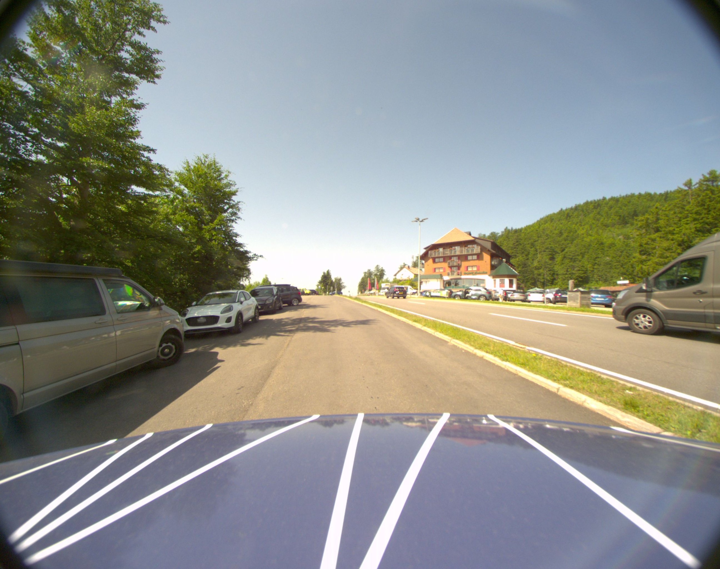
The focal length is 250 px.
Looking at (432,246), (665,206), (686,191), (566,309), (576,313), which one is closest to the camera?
(576,313)

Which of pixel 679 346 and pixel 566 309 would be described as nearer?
pixel 679 346

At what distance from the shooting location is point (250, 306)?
35.1 feet

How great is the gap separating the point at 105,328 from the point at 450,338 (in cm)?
705

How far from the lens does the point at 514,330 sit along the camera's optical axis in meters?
8.40

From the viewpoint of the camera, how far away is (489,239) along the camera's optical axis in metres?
66.4

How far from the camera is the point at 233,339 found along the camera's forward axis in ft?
27.5

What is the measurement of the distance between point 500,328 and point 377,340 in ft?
14.7

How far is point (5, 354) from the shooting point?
2.71m

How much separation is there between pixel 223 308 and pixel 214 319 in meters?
0.83

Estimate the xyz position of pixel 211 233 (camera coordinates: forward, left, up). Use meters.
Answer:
(13.53, 8.02, 2.86)

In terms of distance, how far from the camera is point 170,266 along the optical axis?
12.5 metres

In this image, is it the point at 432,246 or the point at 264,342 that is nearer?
the point at 264,342

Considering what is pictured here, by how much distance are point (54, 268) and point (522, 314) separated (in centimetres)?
1710

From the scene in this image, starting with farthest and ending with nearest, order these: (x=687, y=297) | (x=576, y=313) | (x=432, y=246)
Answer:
1. (x=432, y=246)
2. (x=576, y=313)
3. (x=687, y=297)

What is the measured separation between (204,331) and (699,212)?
6775 centimetres

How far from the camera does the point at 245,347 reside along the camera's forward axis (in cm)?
726

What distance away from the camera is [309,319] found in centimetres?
1207

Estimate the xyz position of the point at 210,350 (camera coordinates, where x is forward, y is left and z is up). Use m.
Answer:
(7.04, 4.20, -1.77)

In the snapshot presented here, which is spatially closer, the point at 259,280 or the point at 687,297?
the point at 687,297

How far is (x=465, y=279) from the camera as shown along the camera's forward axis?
69462mm

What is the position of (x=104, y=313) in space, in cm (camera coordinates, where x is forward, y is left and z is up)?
(398, 405, -41)

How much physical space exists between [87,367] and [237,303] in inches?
237
